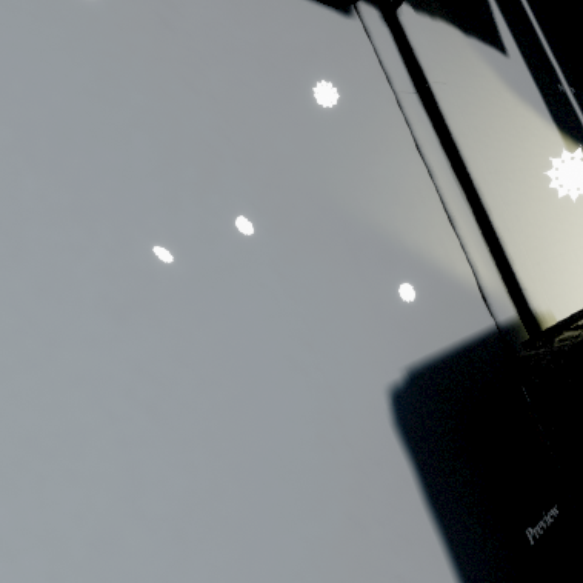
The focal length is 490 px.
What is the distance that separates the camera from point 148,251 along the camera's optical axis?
3.60 m

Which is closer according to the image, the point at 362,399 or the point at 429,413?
the point at 362,399

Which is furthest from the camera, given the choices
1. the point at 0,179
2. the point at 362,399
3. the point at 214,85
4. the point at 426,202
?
the point at 426,202

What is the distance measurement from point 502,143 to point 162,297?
5135 millimetres

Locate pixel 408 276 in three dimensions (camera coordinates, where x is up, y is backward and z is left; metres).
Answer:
(0.16, -4.97, -1.21)

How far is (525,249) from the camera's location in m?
5.86

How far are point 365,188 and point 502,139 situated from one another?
268 cm

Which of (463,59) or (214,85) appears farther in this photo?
(463,59)

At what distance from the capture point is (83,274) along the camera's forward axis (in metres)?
3.31

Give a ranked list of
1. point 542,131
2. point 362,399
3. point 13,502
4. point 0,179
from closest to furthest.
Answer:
point 13,502 < point 0,179 < point 362,399 < point 542,131

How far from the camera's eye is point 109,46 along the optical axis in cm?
401

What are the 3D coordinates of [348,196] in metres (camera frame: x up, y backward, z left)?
(0.96, -4.90, -0.58)

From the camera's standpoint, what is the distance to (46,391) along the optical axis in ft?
9.75

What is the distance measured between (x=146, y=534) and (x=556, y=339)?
3.04 m

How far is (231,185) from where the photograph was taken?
4.19 metres

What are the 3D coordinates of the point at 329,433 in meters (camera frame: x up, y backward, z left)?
(-1.12, -3.88, -0.32)

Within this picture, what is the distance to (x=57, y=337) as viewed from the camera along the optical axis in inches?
122

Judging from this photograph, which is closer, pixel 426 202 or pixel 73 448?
pixel 73 448

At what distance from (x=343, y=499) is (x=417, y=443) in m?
0.94

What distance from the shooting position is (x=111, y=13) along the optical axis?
4.14 meters

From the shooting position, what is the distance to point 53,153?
3.48 meters

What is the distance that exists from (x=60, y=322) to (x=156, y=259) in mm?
782

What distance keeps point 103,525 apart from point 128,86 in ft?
10.4
